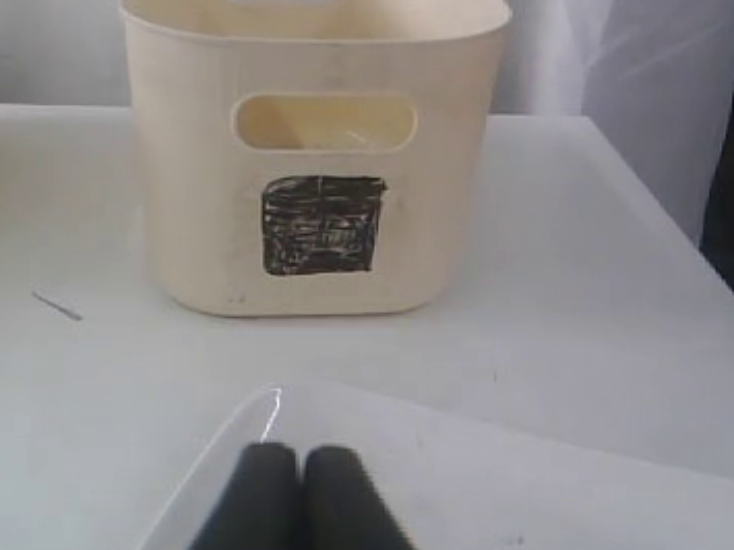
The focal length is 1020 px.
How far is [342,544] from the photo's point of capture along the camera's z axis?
3.62 inches

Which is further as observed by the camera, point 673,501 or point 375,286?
point 375,286

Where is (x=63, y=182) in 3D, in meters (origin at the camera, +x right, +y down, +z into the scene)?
(-0.172, -0.052, 0.568)

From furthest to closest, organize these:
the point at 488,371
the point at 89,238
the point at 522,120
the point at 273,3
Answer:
the point at 522,120
the point at 273,3
the point at 89,238
the point at 488,371

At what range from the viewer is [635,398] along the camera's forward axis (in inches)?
17.18

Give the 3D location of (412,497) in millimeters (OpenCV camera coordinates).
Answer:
(16, 79, 369)

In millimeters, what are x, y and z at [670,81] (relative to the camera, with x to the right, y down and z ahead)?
(208, -133, 718)

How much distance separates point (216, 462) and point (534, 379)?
0.15 metres

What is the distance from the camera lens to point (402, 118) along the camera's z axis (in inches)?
17.66

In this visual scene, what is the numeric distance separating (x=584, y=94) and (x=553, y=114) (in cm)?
3.1

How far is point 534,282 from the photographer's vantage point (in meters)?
0.51

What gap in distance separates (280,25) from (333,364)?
25.0 centimetres

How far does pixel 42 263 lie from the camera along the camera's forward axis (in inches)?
19.36

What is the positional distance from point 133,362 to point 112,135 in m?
0.24

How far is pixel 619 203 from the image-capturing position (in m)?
0.60

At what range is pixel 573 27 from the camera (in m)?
0.70

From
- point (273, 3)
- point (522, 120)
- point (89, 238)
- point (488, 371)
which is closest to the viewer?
point (488, 371)

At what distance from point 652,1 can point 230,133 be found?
1.292 ft

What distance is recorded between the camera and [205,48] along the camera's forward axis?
37.2 cm

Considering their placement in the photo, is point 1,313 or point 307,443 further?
point 1,313

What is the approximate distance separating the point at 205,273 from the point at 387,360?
0.09 metres

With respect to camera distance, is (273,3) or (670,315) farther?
(273,3)

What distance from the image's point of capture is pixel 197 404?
1.337 ft
